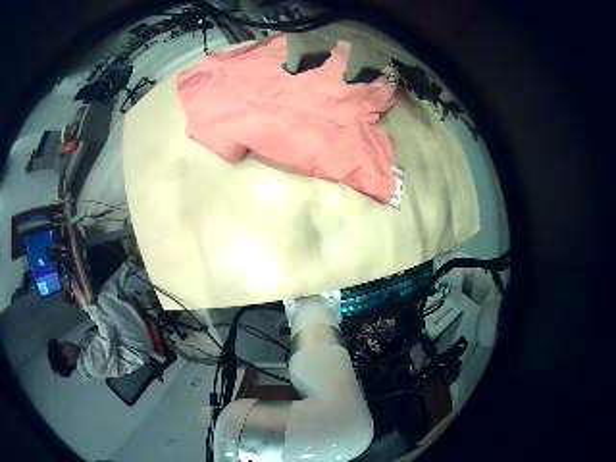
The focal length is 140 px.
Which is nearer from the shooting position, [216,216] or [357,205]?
[357,205]

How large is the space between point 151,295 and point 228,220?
1467mm

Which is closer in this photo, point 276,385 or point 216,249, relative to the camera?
point 216,249

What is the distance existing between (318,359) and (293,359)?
0.129 feet

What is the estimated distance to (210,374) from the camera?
1.288 meters

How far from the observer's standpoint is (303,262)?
0.268m

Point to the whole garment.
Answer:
[289,116]

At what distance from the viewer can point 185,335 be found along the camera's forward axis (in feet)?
4.833

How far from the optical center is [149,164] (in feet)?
0.961

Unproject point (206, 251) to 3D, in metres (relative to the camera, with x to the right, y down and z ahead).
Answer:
(-0.099, -0.011, 0.311)

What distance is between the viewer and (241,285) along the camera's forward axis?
1.023ft

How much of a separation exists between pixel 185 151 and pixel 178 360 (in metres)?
2.275

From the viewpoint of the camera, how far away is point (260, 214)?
0.868ft

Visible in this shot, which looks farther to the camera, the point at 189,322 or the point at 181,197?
the point at 189,322

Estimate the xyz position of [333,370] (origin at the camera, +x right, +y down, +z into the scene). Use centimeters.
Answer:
(9.7, 13.6, 12.6)

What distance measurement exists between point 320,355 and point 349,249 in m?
0.192

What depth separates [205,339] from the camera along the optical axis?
1.402m

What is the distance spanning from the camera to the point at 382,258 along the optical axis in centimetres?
22.6
